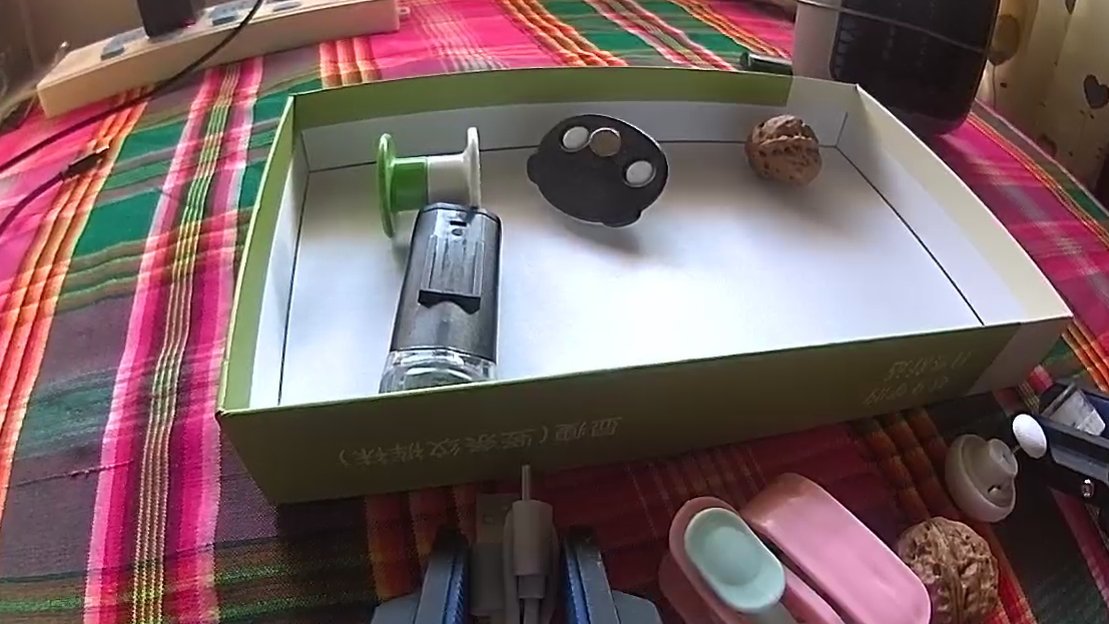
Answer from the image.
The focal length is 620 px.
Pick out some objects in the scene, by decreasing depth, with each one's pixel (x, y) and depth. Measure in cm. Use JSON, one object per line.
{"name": "green cardboard box", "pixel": [804, 258], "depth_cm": 19.4}
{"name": "black oval plastic object", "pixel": [590, 167], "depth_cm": 19.2}
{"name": "green white spool", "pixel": [403, 183], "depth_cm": 17.7}
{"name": "black transparent flashlight", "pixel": [445, 329], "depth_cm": 13.8}

